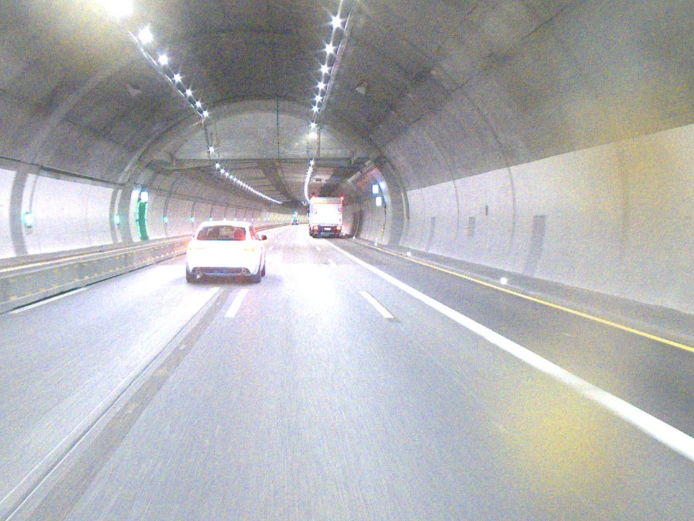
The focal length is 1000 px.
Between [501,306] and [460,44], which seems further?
[460,44]

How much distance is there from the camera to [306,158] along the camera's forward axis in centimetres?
6709

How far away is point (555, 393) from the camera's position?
916 cm

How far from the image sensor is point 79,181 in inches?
1822

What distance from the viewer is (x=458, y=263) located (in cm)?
3422

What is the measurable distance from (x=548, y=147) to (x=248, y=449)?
1998 centimetres

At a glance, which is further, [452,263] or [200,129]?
[200,129]

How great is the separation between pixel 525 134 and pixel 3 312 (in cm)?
1598

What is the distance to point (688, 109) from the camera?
658 inches

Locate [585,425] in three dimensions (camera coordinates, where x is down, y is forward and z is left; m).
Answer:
(1.21, 7.86, -1.83)

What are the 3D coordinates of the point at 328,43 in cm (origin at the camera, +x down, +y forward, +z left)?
(-758, 3656, 69)

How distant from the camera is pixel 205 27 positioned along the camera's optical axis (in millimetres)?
35564

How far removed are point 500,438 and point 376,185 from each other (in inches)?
2298

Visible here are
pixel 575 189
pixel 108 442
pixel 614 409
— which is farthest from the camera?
pixel 575 189

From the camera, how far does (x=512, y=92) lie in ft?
85.0

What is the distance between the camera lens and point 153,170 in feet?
206

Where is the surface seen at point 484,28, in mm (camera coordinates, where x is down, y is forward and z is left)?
(-5231, 23701, -3259)

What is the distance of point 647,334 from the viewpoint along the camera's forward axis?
14.2 meters

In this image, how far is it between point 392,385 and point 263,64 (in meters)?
37.0

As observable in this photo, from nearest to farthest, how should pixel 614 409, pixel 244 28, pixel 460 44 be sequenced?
pixel 614 409 → pixel 460 44 → pixel 244 28

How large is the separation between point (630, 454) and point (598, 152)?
626 inches

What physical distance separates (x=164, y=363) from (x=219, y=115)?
164ft

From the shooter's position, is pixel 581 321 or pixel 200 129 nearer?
pixel 581 321
